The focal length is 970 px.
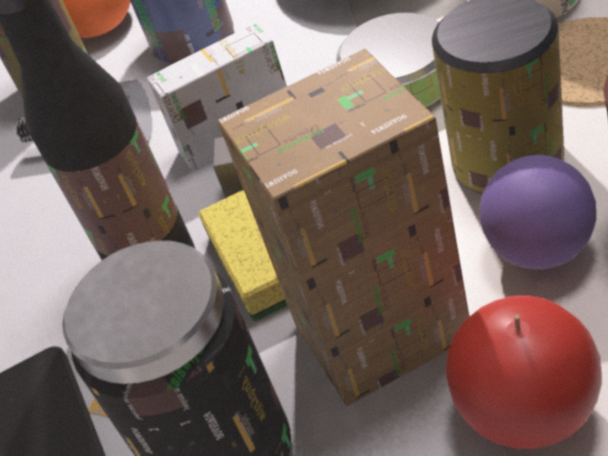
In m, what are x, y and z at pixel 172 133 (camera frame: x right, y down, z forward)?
(-0.096, -0.069, 0.708)

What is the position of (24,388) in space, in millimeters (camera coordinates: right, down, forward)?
(-172, 99, 595)

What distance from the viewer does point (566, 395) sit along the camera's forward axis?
45.6 centimetres

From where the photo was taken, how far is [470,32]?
573 mm

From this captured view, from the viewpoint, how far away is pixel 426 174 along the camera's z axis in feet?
1.50

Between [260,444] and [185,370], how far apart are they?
0.08 metres

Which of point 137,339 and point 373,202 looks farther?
point 373,202

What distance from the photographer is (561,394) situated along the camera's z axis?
1.493 ft

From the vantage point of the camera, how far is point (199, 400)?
44.1 cm

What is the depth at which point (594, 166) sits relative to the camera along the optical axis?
627mm

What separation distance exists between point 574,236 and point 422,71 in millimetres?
191

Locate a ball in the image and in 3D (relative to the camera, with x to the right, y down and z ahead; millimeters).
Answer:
[537, 212], at (129, -9, 535)

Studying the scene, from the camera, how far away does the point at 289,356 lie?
0.58m

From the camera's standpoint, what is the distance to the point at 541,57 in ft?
1.81

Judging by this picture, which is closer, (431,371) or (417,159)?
(417,159)

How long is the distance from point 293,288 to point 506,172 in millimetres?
144

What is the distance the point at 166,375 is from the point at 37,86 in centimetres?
19.3

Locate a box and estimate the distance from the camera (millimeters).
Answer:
[215, 89], 679 millimeters

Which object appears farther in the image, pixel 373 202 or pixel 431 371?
pixel 431 371
